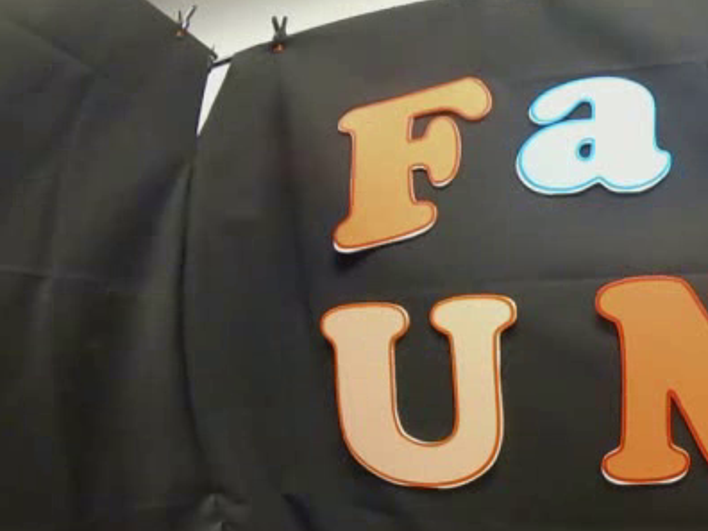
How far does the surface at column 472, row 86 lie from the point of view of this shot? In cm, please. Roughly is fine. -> Roughly 92 centimetres.
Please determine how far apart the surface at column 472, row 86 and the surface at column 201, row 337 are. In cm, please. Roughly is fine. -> Roughly 67 centimetres.
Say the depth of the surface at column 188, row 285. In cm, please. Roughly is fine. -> Roughly 107 centimetres.
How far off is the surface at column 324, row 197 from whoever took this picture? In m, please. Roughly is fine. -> Roughly 1.01 metres.
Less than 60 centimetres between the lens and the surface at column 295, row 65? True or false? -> False.
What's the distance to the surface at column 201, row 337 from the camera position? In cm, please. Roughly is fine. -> Roughly 102 centimetres.
